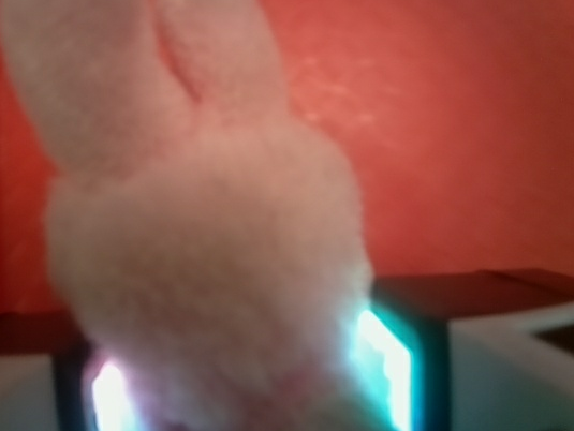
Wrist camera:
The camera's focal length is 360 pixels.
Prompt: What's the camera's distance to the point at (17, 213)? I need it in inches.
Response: 2.7 inches

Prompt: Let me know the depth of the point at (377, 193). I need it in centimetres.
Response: 8.6 centimetres

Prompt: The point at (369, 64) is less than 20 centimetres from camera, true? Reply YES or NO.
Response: YES

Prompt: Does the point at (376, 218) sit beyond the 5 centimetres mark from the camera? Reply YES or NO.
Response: YES

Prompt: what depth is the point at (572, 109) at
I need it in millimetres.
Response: 95 millimetres

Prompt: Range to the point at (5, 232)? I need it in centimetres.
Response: 6.9 centimetres

